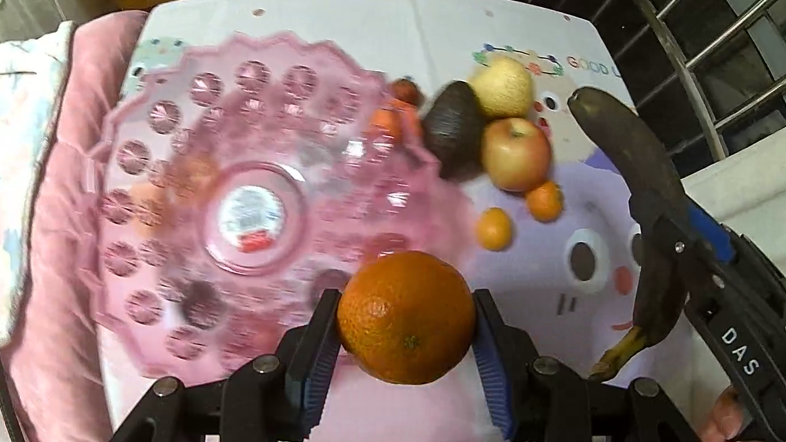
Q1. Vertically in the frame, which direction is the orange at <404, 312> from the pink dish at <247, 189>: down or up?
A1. Down

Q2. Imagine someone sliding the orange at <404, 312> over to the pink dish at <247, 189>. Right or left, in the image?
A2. Left

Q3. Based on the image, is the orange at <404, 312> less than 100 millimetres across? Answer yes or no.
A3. Yes

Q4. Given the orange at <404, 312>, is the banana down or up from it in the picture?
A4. Up

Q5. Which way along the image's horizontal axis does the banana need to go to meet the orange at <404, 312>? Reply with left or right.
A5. Left

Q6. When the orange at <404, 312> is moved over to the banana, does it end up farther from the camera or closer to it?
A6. Farther

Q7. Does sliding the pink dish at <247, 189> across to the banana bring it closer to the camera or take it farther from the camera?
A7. Closer

